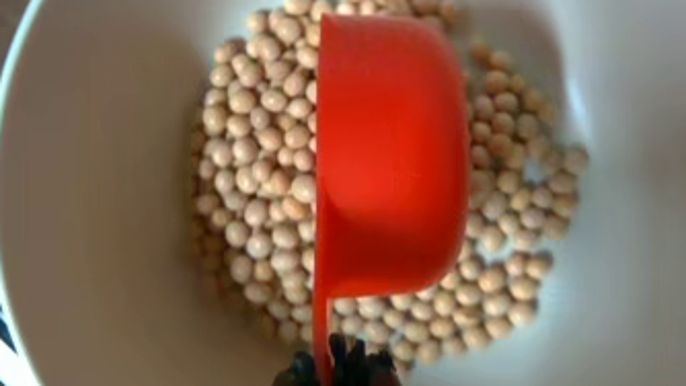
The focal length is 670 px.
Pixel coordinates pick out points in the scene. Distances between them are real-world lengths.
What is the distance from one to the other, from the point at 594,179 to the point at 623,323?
0.132 feet

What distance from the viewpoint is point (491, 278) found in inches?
7.47

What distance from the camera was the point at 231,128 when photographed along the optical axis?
0.619 feet

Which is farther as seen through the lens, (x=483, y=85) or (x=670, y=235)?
(x=483, y=85)

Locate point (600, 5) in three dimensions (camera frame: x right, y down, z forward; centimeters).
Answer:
(6.1, -4.5, 15.9)

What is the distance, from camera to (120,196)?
0.172 m

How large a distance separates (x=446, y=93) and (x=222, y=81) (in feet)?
0.277

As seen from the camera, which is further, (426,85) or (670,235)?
(670,235)

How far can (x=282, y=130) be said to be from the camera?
189 mm

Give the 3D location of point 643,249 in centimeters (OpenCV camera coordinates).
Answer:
(7.6, 1.4, 17.1)

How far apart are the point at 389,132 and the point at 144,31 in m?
0.078

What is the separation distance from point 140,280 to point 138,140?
0.037 metres

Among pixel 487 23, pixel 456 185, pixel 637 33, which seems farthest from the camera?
pixel 487 23

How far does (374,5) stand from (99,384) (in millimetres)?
122

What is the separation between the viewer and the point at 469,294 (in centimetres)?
19.0

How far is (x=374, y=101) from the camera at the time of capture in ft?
0.390

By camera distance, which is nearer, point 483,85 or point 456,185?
point 456,185

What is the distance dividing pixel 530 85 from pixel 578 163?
0.025 m

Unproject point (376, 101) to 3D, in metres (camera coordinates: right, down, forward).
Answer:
(0.006, -0.016, 0.119)

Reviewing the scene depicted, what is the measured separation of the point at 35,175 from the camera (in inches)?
5.72

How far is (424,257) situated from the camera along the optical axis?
120 mm

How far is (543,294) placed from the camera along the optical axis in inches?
7.58

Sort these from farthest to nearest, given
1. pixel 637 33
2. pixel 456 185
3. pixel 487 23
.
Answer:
pixel 487 23 > pixel 637 33 > pixel 456 185
